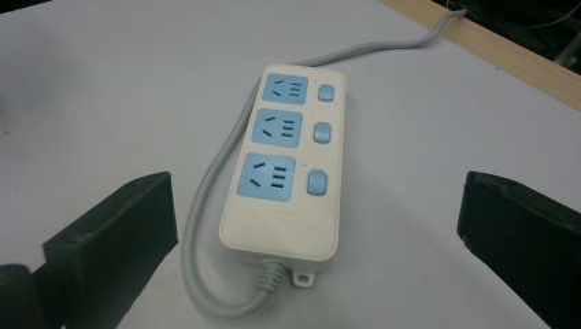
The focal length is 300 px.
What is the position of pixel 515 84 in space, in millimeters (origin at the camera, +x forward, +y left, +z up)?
(288, -220, 78)

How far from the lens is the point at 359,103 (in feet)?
0.887

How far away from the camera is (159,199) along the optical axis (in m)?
0.083

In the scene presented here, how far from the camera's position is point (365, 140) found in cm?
24.6

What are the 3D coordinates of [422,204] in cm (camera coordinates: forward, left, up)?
(21.3, -9.5, -2.9)

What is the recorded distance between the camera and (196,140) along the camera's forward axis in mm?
244

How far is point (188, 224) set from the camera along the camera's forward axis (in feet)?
0.657

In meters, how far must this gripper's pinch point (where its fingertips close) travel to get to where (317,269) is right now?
0.082

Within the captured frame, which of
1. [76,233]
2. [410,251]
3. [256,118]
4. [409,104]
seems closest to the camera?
[76,233]

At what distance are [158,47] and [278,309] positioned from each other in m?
0.284

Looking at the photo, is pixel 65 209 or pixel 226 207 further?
pixel 65 209

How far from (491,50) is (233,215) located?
12.88 inches

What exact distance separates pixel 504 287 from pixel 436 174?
84 millimetres

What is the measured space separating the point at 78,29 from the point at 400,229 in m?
0.389

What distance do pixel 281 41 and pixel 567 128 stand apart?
0.277 m

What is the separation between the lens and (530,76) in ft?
0.969

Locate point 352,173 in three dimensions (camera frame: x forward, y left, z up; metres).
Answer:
(0.228, -0.048, -0.007)

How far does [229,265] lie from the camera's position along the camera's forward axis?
0.617ft

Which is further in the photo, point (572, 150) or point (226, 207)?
point (572, 150)

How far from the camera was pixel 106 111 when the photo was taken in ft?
0.856

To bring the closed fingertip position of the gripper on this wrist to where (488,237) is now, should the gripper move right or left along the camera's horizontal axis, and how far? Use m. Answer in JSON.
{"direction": "right", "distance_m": 0.045}

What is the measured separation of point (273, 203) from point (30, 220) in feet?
0.560

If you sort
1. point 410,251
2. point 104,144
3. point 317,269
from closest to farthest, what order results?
point 317,269, point 410,251, point 104,144

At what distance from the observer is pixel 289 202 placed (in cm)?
18.1

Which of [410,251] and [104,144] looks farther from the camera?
[104,144]

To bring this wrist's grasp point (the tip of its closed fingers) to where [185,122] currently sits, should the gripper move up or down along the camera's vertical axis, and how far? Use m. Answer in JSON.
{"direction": "up", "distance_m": 0.042}

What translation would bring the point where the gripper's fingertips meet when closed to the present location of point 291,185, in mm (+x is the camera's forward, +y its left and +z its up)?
(75, 8, -7)
